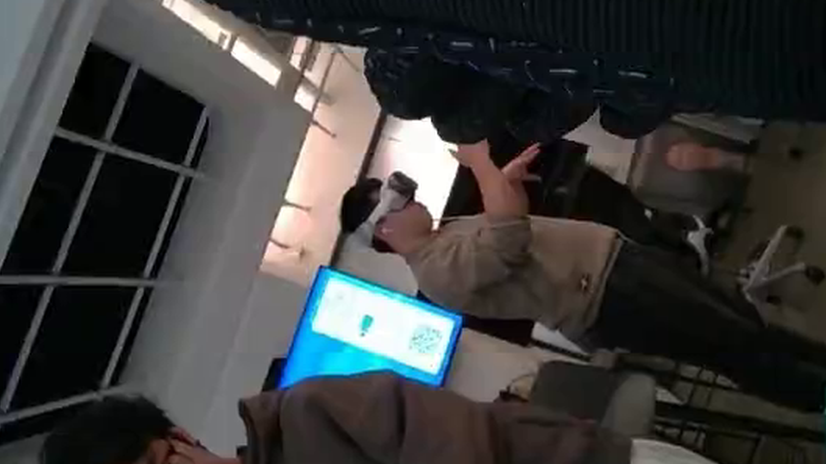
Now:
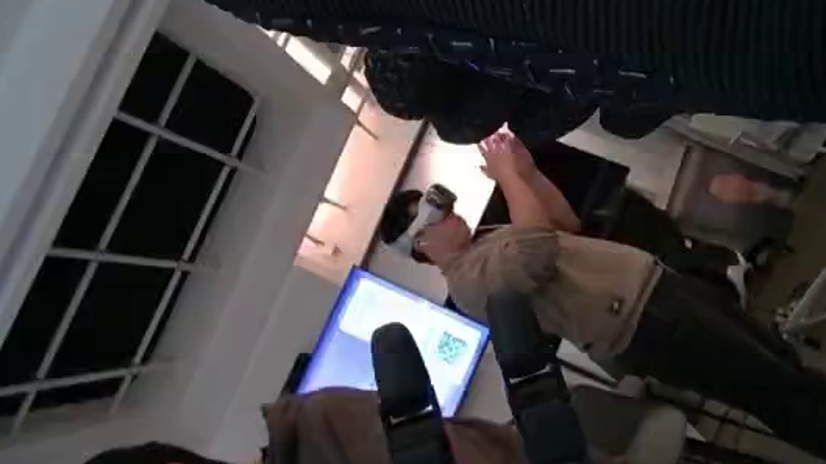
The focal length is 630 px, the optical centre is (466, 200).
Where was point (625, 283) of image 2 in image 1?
[591, 260]
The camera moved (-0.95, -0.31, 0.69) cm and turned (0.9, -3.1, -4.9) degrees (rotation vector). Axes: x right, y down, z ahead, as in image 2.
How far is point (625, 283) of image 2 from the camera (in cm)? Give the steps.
Same point in image 1: (591, 260)
Lens distortion: small
With the camera's turn undone = (591, 260) rotated by (-0.9, 3.1, 4.9) degrees = (621, 283)
Parallax in x = 621 − 625 = -4 px, too small to triangulate
Depth by eye ≈ 118.3 cm
